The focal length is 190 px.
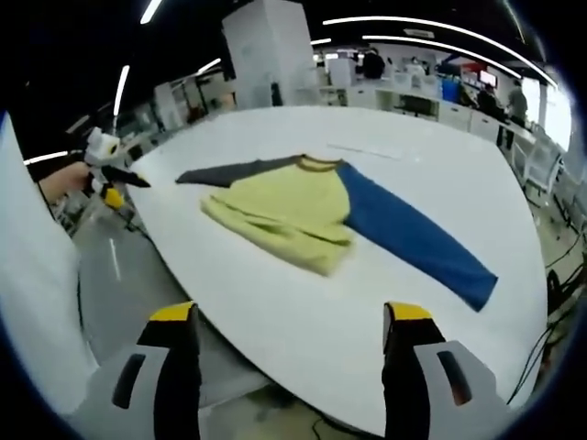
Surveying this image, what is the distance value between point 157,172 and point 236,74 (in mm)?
3067

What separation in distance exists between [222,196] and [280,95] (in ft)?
9.07

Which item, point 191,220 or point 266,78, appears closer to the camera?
point 191,220

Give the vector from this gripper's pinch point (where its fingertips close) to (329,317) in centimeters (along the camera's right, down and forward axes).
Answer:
(4.0, 7.0, 9.8)

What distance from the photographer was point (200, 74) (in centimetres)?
425.7

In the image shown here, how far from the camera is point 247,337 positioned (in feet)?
0.72

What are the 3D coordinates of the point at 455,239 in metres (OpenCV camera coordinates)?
(0.295, 0.034, 0.254)

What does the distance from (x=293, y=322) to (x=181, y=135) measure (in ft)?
6.07

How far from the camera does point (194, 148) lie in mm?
919

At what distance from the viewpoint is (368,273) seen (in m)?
0.26

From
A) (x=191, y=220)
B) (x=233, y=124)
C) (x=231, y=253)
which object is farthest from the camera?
(x=233, y=124)

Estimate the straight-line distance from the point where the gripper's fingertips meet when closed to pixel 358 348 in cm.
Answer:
13.4

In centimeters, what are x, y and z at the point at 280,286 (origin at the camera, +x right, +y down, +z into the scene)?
(-1.5, 9.6, 27.3)

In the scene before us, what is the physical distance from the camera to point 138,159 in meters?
1.33

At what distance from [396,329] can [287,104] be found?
10.263 ft

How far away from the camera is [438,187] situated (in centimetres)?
36.2

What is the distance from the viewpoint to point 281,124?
0.90 meters

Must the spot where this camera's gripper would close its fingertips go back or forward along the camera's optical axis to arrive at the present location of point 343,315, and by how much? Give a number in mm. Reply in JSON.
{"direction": "forward", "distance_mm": 96}

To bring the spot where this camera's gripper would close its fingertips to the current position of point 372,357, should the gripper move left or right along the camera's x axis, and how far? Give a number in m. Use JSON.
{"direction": "right", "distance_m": 0.086}

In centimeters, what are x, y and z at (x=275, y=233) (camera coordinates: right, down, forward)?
(-2.6, 2.2, 34.5)

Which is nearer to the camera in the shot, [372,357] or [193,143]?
[372,357]

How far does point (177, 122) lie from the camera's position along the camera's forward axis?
465.4cm

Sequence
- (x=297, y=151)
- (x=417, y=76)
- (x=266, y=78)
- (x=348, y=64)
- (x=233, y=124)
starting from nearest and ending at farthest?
(x=297, y=151) < (x=233, y=124) < (x=417, y=76) < (x=348, y=64) < (x=266, y=78)

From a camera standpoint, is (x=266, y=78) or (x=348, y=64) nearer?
(x=348, y=64)

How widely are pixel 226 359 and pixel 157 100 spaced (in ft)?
21.00

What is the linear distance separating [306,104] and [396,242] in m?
3.15

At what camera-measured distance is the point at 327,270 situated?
277mm
